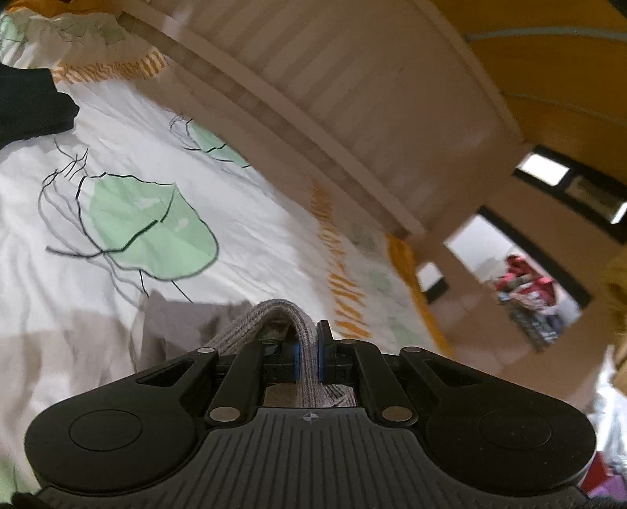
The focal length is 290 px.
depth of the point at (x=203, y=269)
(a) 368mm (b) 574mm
a
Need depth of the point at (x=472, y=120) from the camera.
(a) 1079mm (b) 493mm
a
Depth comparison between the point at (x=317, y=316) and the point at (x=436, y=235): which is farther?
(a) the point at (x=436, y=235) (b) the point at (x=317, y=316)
a
